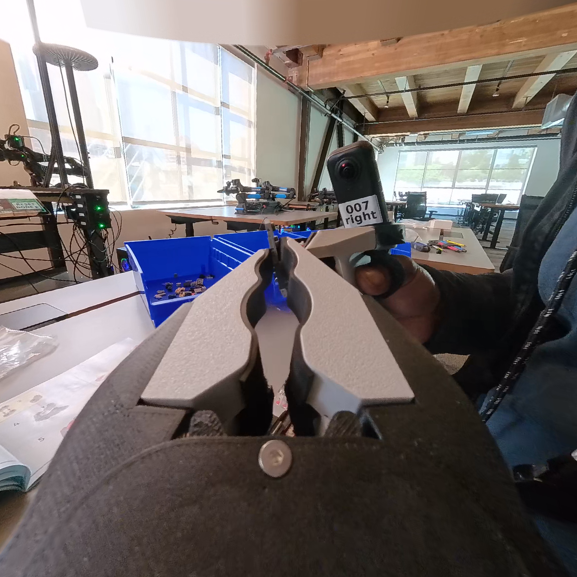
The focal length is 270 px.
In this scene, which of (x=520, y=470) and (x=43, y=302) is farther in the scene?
(x=43, y=302)

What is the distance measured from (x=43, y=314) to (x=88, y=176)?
7.598 ft

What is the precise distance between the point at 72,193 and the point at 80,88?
1.717m

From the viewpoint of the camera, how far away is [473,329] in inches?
10.46

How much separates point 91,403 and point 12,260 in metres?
2.710

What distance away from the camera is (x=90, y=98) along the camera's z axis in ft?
7.498

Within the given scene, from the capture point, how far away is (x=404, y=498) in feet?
0.158

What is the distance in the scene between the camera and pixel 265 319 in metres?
0.513

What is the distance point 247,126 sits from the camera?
4.273m

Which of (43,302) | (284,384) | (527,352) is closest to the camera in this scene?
(527,352)

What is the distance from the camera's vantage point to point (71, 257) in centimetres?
144.4

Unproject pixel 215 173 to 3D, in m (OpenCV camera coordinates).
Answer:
(-1.100, -1.716, 3.893)

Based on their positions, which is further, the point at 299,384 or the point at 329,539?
the point at 299,384

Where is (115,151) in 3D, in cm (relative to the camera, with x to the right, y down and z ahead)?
(-175.9, -140.0, 259.2)

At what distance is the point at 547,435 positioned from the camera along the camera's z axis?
167 mm

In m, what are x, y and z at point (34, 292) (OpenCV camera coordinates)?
(-1.583, 0.020, 1.607)

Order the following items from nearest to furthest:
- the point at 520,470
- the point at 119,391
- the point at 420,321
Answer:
the point at 119,391 < the point at 520,470 < the point at 420,321

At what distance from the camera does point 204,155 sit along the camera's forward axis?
11.951 feet

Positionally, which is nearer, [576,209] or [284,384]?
[576,209]

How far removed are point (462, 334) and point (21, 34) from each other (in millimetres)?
3165

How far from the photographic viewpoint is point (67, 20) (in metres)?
1.971

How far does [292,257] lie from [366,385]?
0.218 feet

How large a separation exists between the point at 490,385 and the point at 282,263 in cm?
23.7
